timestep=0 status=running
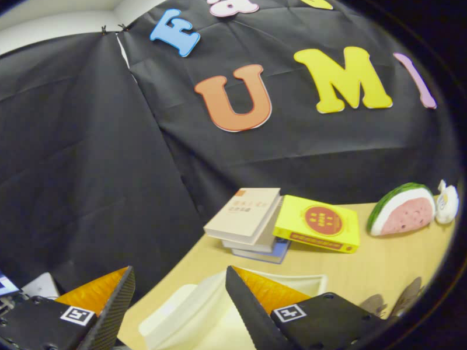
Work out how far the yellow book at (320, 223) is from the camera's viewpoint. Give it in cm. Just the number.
48.7
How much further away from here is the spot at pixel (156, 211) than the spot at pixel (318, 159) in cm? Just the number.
15.3
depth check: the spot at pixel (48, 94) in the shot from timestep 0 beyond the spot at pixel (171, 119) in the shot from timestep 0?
No.
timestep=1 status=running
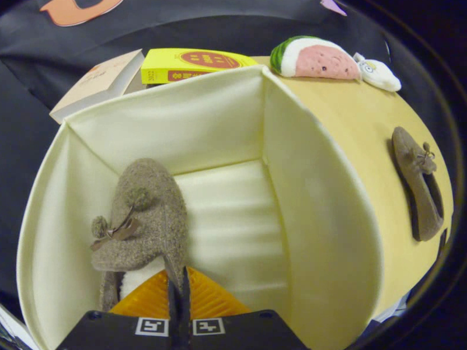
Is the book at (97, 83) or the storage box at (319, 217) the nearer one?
storage box
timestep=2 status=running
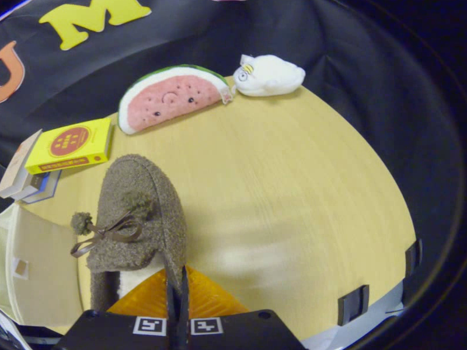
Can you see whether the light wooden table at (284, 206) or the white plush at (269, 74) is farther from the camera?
white plush
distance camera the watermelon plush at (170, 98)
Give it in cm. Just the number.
39.1
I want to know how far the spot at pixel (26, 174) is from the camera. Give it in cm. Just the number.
28.6
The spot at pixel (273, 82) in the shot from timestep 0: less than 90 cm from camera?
Yes.
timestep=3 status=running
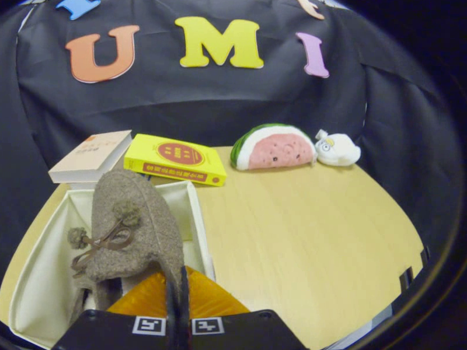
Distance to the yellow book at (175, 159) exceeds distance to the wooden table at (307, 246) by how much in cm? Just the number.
11.5
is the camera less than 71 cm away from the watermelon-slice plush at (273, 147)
Yes.
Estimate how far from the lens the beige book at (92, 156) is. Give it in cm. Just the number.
38.0
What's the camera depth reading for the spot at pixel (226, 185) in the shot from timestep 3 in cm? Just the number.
50.2
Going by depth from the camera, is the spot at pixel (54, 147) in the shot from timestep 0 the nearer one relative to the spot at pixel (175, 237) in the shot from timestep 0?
Yes.
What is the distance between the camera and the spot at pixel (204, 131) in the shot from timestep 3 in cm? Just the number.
79.2
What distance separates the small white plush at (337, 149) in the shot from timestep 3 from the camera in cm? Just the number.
61.2
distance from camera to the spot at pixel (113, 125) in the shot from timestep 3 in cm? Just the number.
65.7
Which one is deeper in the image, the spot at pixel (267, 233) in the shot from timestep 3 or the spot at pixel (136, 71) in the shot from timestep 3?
spot at pixel (136, 71) in the shot from timestep 3
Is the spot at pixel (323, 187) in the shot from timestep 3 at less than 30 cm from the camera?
No.
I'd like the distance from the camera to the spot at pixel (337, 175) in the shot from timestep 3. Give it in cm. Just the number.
60.3
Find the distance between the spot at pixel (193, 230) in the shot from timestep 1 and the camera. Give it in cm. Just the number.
19.3
